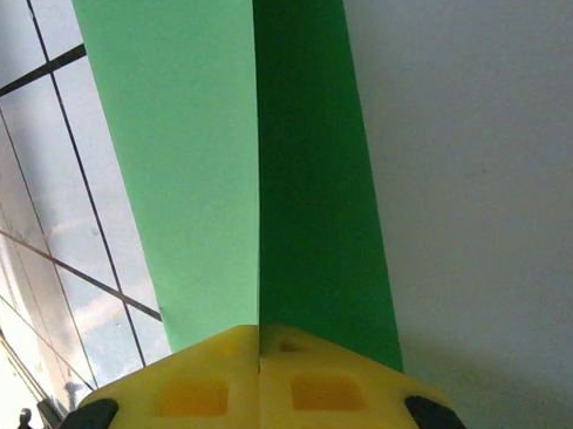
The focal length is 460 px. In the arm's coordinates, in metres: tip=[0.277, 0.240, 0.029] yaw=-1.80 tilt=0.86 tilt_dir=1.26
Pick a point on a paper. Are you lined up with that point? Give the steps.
Paper: at (177, 127)
Where the gripper would land if lowered straight down: (316, 310)
Gap right in the picture: about -0.043 m
Gap up in the picture: about 0.034 m
Picture right, in the arm's axes = (cos(yaw), sin(yaw)) = (cos(-1.80), sin(-1.80)) = (-0.227, -0.974)
Picture up, in the arm's axes = (-sin(yaw), cos(yaw)) = (0.974, -0.227)
Move = gap right * picture right + gap up * picture up = -0.043 * (-0.227, -0.974) + 0.034 * (0.974, -0.227) = (0.043, 0.034) m
Target = tip + move = (0.277, 0.240) + (0.043, 0.034) = (0.320, 0.274) m
Length of the move = sqrt(0.043^2 + 0.034^2) = 0.055 m
Lined up (within 0.02 m)? 0.055 >= 0.02, so no
